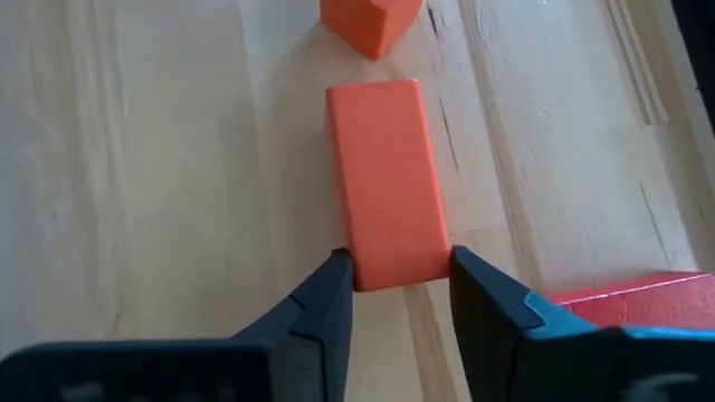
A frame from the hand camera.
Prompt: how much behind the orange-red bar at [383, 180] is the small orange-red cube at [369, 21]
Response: About 0.8 inches

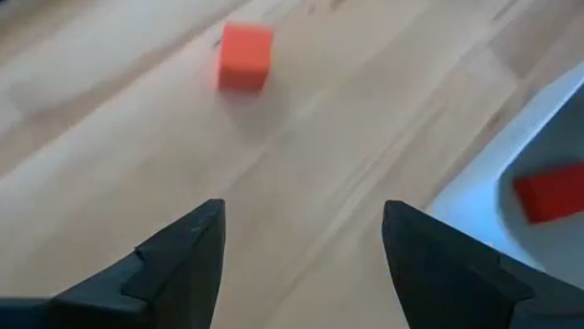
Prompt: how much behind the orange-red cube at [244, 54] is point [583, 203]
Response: About 1.6 inches

